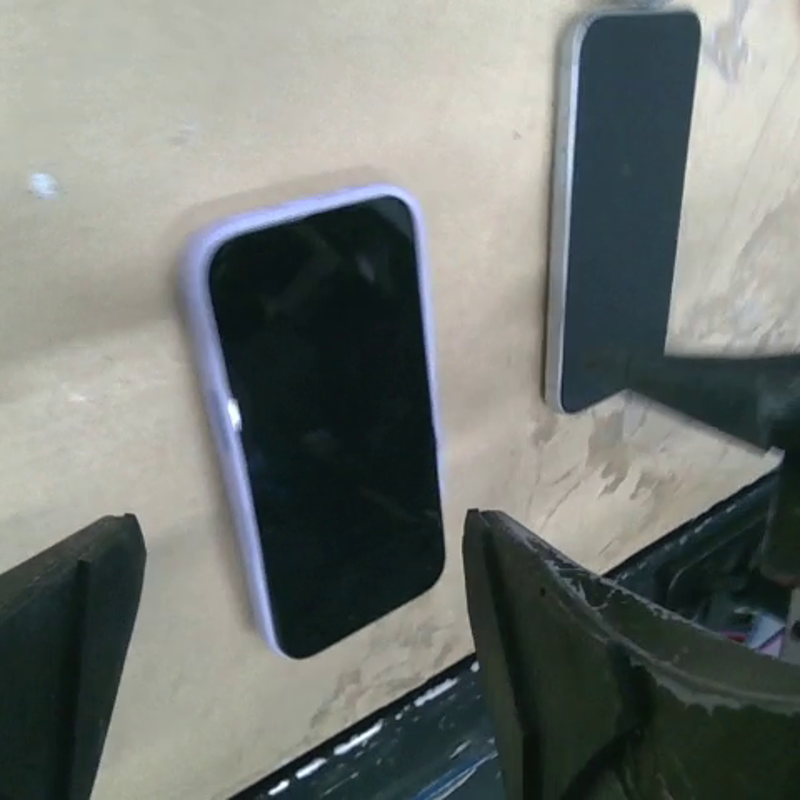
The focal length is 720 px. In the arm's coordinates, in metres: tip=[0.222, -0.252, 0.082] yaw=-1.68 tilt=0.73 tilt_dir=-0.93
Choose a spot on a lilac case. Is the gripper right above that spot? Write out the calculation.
Lilac case: pixel (220, 409)
Spot straight below the gripper: (175, 420)
Gap right in the image ≈ 0.010 m
Gap up in the image ≈ 0.005 m
Image right, in the arm's axes = (cos(yaw), sin(yaw)) = (cos(-1.68), sin(-1.68)) = (-0.109, -0.994)
Image up, in the arm's axes = (-sin(yaw), cos(yaw)) = (0.994, -0.109)
Move = gap right · image right + gap up · image up = 0.010 · (-0.109, -0.994) + 0.005 · (0.994, -0.109) = (0.004, -0.010) m
Goal = tip + move = (0.222, -0.252) + (0.004, -0.010) = (0.226, -0.262) m
Length of the move = √(0.004² + (-0.010)²) = 0.011 m
Lined up (within 0.02 m)? 0.011 < 0.02, so yes
